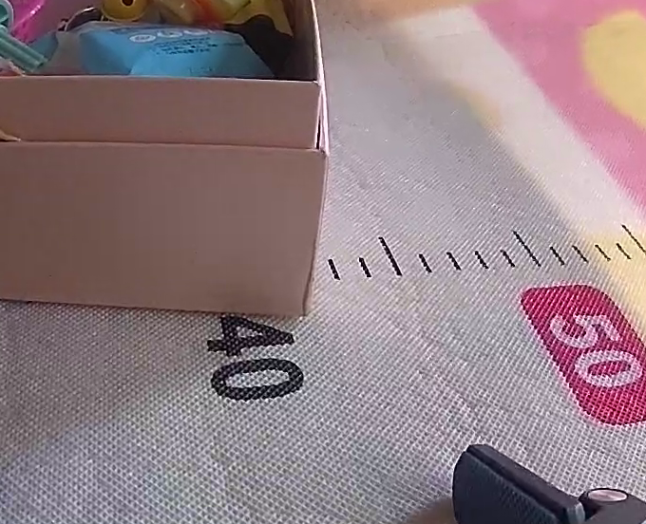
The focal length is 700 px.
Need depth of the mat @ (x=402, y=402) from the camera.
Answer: approximately 7.0 in
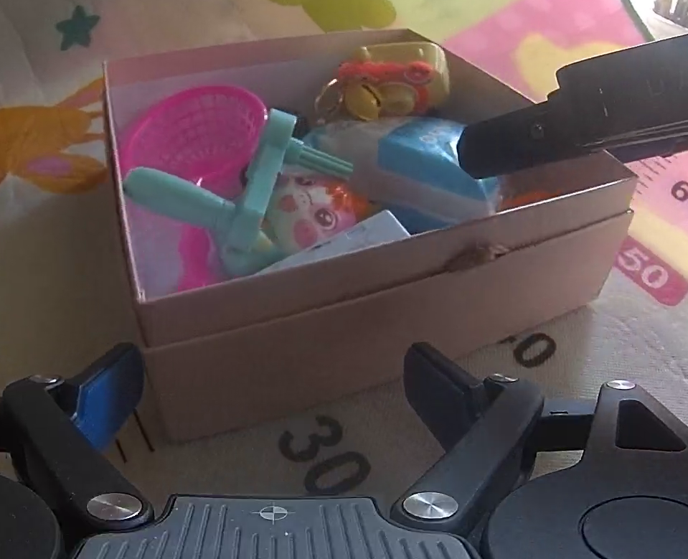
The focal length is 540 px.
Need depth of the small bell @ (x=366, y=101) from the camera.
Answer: approximately 10.3 in
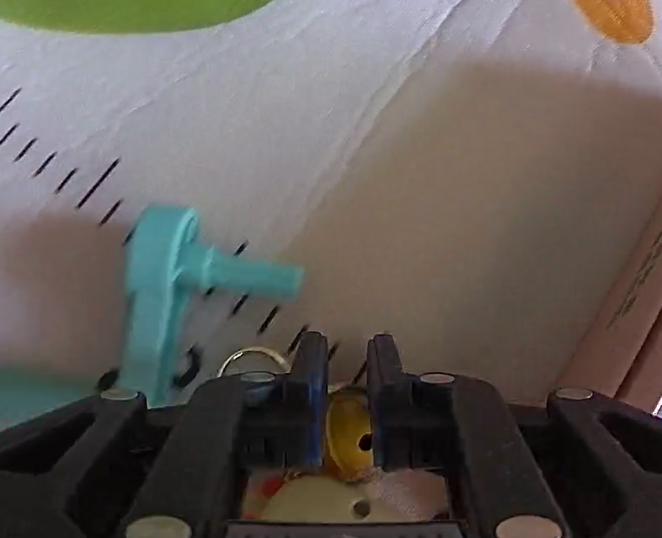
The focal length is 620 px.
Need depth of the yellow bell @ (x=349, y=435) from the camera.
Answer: approximately 5.2 in
